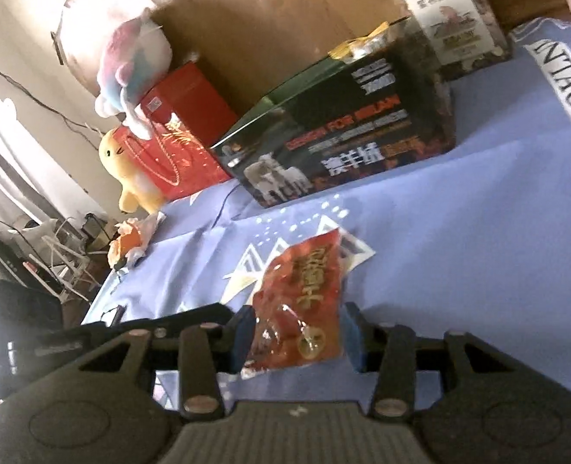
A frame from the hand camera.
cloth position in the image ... (498, 226)
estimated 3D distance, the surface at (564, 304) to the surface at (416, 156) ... 0.15 m
